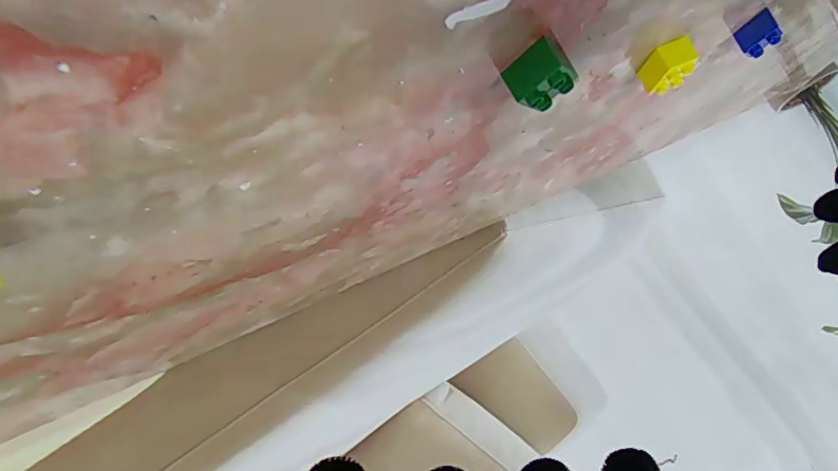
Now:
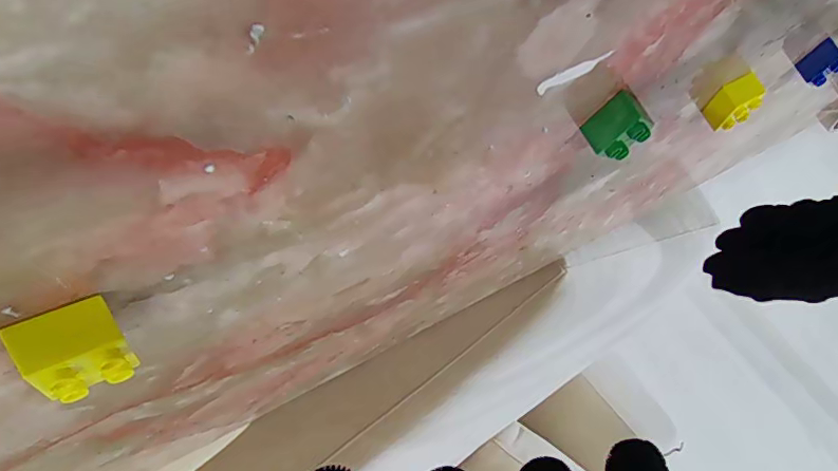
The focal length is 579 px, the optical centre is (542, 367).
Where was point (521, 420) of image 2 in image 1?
[451, 381]
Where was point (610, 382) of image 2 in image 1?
[543, 347]
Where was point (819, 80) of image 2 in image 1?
[756, 51]
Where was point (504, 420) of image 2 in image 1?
[434, 380]
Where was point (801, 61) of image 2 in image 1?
[739, 30]
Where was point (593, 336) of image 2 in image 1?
[530, 301]
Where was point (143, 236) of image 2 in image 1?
out of view
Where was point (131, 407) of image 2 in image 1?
[14, 340]
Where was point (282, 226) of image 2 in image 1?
[165, 146]
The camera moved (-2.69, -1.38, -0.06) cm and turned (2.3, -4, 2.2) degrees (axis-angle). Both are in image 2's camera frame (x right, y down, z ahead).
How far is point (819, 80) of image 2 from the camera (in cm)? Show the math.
Match in image 1: (756, 51)
Lens distortion: small
With the camera's turn undone = (756, 51) rotated by (-2.3, 4, -2.2) degrees = (786, 64)
Disparity in x = 786 - 819 = -33 px
Pixels from centre = 786 - 542 = 244 px
Depth = (focal length × move right - pixels from centre × move ahead) / disparity = (579 × (-2.69) - 244 × (-0.06)) / (-33) = (-1557.51 - (-14.64)) / (-33) = -1542.87 / (-33) = 46.8 cm
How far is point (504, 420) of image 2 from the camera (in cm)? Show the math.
Match in image 1: (434, 380)
Lens distortion: small
With the camera's turn undone = (434, 380) rotated by (-2.3, 4, -2.2) degrees = (476, 406)
Disparity in x = 476 - 504 = -28 px
Pixels from centre = 476 - 542 = -66 px
Depth = (focal length × move right - pixels from centre × move ahead) / disparity = (579 × (-2.69) - (-66) × (-0.06)) / (-28) = (-1557.51 - 3.96) / (-28) = -1561.47 / (-28) = 55.8 cm
